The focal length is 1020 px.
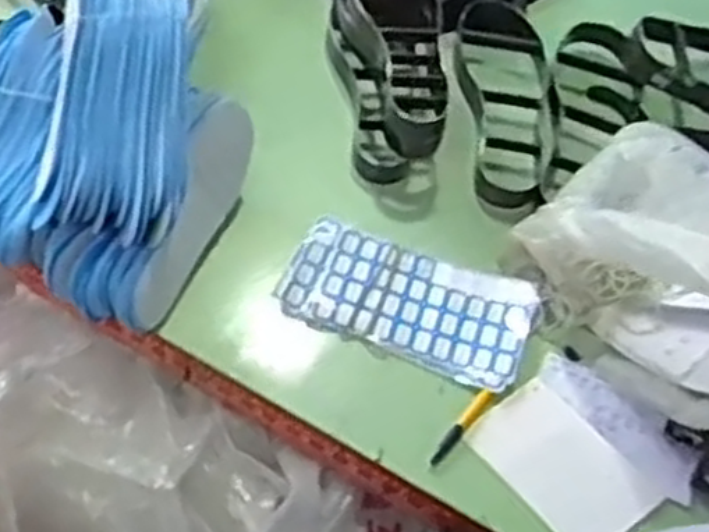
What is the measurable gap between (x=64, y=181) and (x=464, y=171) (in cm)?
42.4

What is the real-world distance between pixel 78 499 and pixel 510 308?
455 mm

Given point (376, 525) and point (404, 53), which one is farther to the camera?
point (404, 53)

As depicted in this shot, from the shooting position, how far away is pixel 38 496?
3.139ft

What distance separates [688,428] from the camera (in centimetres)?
92.6

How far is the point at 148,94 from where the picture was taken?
3.025 ft

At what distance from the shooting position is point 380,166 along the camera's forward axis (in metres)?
1.091

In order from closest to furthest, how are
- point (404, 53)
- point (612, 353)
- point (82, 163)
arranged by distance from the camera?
point (82, 163), point (612, 353), point (404, 53)

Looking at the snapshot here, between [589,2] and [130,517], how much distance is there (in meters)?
1.015

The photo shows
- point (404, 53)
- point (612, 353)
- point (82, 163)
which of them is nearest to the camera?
point (82, 163)

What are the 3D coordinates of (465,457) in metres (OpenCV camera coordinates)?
(0.097, 0.171, 0.931)

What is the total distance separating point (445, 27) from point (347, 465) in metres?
0.535

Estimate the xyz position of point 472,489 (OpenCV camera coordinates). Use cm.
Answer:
(10.2, 19.6, 91.3)

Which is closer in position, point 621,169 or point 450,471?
point 450,471

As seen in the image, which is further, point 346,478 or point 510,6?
point 510,6

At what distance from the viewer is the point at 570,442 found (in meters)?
0.948

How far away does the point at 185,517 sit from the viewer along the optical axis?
3.036ft

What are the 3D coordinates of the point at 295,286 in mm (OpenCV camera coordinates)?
(-58, 20, 1008)

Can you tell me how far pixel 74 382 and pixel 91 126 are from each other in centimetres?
24.6

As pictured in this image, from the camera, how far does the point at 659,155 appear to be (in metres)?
1.073

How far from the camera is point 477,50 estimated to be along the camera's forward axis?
1.243m

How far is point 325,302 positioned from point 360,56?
0.300 m

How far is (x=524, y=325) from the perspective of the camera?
1.007m
